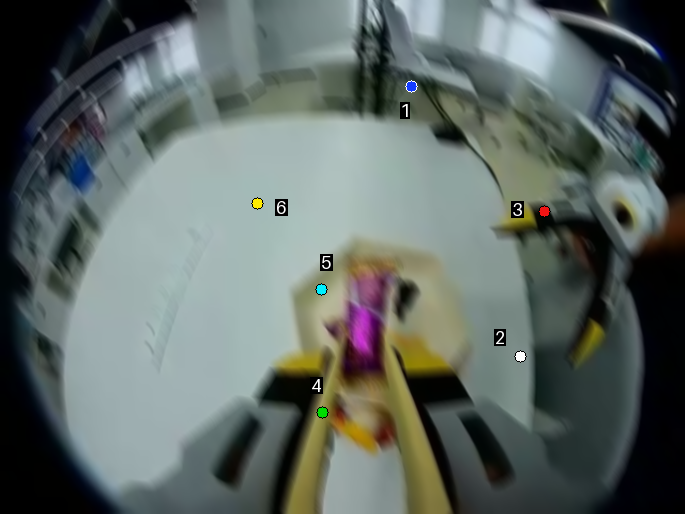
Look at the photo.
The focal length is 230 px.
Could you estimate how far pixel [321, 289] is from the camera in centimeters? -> 29.1 centimeters.
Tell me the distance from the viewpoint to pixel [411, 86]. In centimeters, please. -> 198.7 centimeters.
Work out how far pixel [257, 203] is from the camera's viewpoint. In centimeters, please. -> 39.2 centimeters.
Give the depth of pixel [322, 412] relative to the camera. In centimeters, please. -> 5.9 centimeters.
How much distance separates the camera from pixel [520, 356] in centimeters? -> 24.4 centimeters.
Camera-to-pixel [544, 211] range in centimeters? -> 17.6 centimeters.
